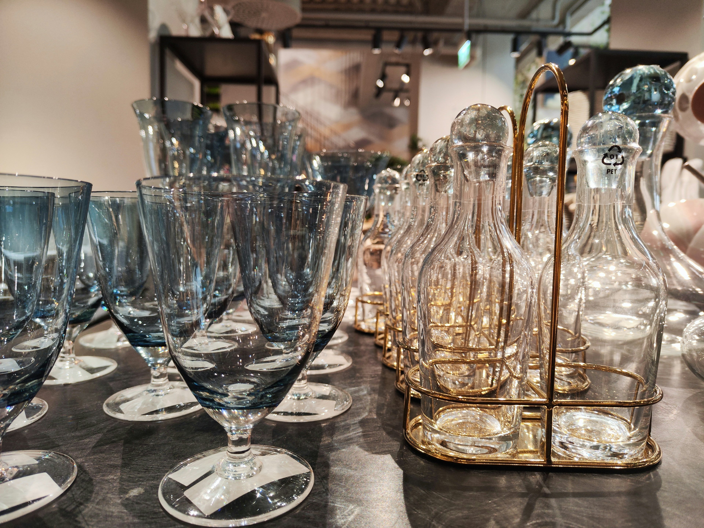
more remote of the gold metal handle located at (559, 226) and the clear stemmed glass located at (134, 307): clear stemmed glass
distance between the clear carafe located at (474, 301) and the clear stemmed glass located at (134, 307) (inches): 9
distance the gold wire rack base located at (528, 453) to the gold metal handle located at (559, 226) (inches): 5
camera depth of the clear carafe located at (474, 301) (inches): 15
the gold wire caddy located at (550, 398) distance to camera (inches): 14
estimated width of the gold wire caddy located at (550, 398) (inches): 6
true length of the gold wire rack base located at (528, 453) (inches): 5
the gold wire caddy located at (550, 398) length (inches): 9
